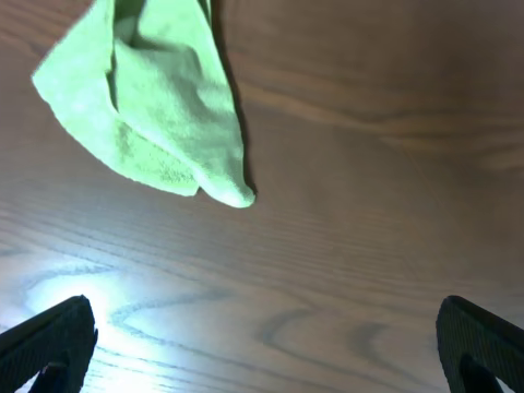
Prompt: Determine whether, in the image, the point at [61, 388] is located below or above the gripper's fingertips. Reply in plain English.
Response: In the image, the point at [61, 388] is below the gripper's fingertips.

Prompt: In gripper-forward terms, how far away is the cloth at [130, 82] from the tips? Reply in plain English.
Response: 26.8 cm in the pointing direction.

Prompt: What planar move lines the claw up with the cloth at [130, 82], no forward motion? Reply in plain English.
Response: It needs 12.2 cm to the left and 3.0 cm up.

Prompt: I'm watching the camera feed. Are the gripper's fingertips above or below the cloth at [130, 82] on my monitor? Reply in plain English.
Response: In the photo, the gripper's fingertips are below the cloth at [130, 82].

